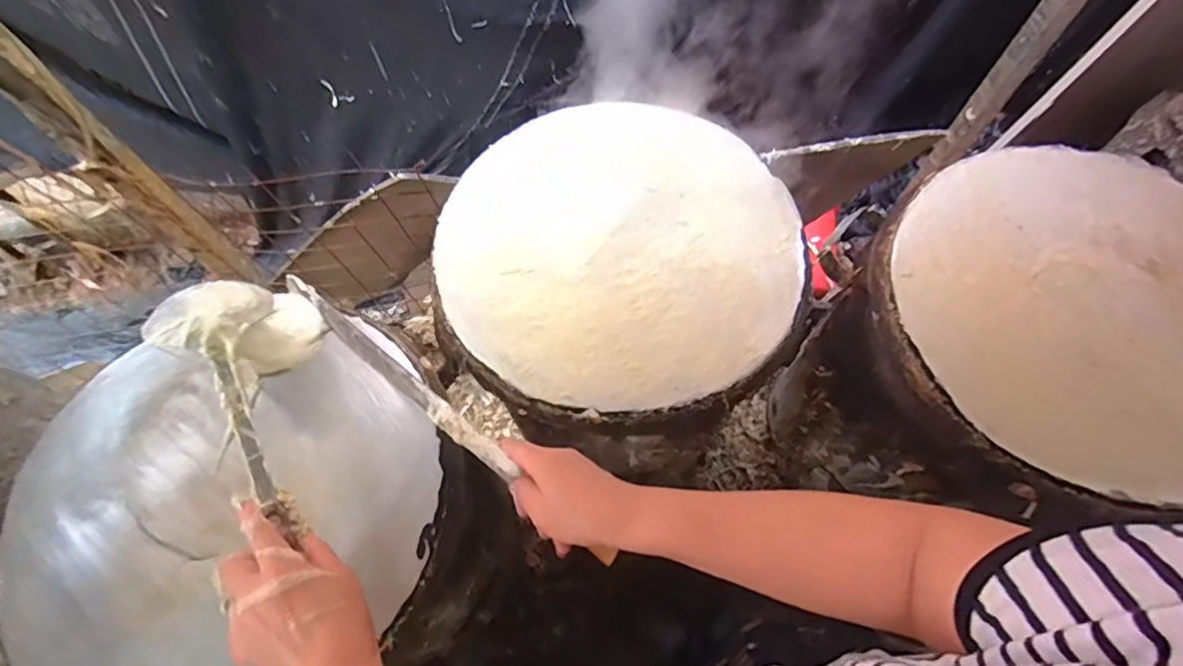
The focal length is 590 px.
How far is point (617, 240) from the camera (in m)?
0.60
